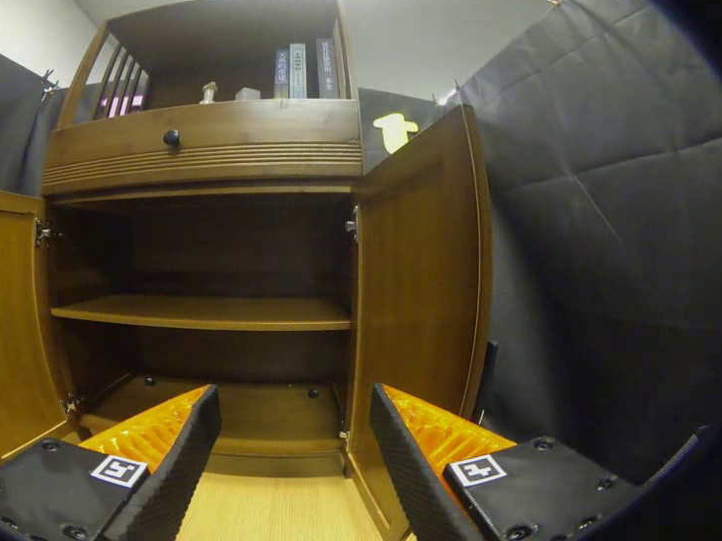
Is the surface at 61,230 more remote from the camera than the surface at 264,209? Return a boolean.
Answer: False
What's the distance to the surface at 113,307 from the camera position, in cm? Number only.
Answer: 41.3
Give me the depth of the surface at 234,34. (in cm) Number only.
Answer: 54.2
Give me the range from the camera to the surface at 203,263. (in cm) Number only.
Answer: 67.3
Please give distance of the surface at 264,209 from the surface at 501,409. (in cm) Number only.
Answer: 104.6
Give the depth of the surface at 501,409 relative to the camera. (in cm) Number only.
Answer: 94.2
